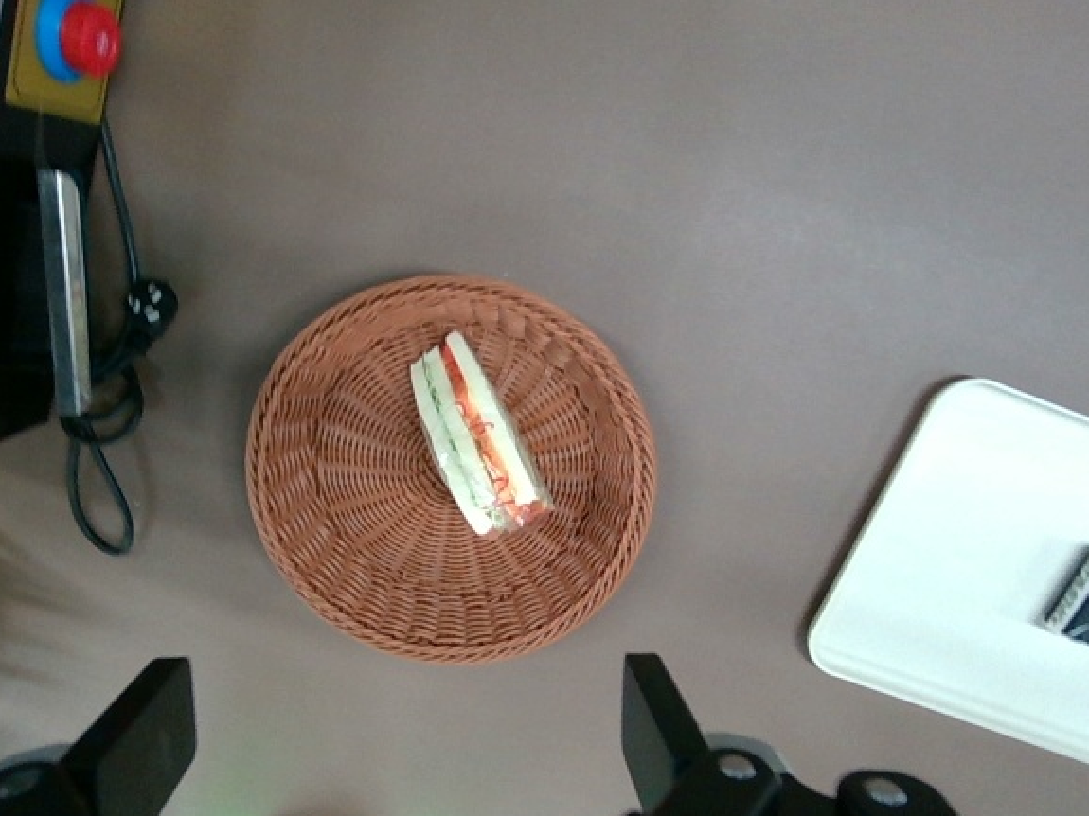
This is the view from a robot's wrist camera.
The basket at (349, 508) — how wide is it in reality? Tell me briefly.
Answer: Probably around 29.4 centimeters.
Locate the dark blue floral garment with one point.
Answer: I'd need a view that shows the dark blue floral garment, and this one doesn't.
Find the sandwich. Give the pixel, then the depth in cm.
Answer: (476, 434), 47.5 centimeters
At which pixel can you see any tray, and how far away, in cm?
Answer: (953, 604), 59.9 centimeters
